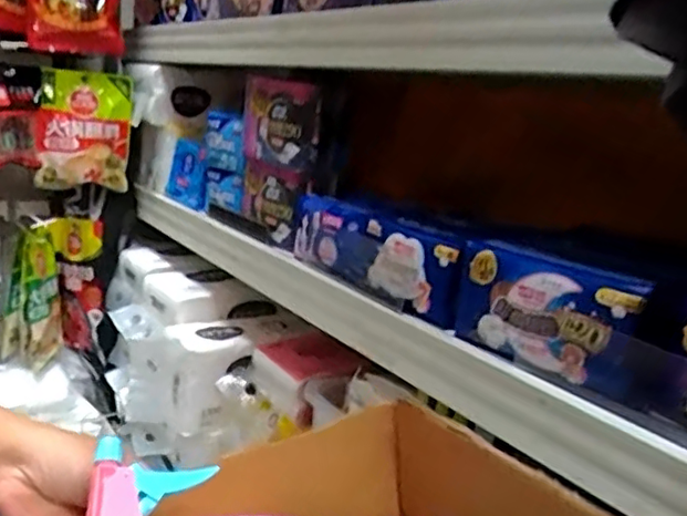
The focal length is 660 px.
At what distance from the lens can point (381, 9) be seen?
69.2 cm

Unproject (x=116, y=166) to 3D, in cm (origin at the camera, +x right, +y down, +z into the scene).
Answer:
(-42.3, -17.0, 120.0)

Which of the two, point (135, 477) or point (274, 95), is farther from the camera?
point (274, 95)

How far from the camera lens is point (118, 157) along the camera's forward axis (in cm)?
119.5

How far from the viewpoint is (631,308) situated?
1.646 feet

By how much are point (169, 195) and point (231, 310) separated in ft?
0.79

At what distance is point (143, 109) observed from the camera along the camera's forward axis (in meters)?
1.17

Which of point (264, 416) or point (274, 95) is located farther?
point (264, 416)

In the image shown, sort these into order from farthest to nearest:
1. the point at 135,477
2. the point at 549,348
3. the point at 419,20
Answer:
the point at 419,20 > the point at 549,348 > the point at 135,477

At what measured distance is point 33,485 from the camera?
0.39 metres

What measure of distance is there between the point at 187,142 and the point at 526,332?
79.5 cm

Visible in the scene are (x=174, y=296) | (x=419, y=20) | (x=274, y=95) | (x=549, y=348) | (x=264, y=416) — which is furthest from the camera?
(x=174, y=296)

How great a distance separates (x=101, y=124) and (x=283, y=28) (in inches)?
15.90

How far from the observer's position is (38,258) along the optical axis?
1.10 metres

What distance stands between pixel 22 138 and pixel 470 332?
82.5cm

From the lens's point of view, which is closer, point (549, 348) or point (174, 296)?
point (549, 348)

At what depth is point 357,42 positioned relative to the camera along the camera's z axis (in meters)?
0.77

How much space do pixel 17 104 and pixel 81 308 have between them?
38.9 centimetres

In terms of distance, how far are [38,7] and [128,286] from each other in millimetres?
510

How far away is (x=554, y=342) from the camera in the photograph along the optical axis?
1.807 ft

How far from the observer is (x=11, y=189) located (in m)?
1.36

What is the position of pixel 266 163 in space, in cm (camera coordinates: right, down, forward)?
(-10.8, -13.2, 91.0)

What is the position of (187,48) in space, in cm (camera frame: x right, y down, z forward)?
(-28.0, -37.6, 116.4)
